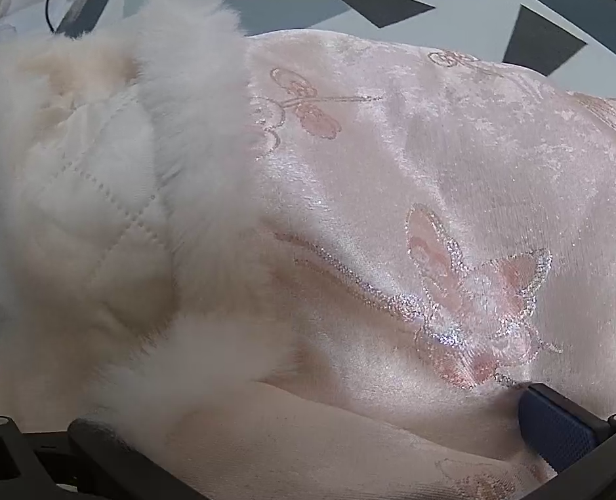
**Question:** Please tell me the depth of the surface at (x=293, y=23) as seen from the camera. Use mm.
**Answer:** 300

**Question:** Find which of the surface at (x=371, y=7) and the surface at (x=603, y=480) lies farther from the camera.
**Answer:** surface at (x=371, y=7)

**Question:** Need depth of the surface at (x=592, y=464) from the camera. Use mm.
**Answer:** 69

**Question:** Find the distance between the surface at (x=592, y=29) and the surface at (x=592, y=464). Use mm.
**Answer:** 338

**Question:** camera distance: the surface at (x=552, y=415) less than the surface at (x=592, y=29)?
**Answer:** yep

**Question:** What is the distance between the camera and the surface at (x=8, y=314) in mm?
**Answer:** 184

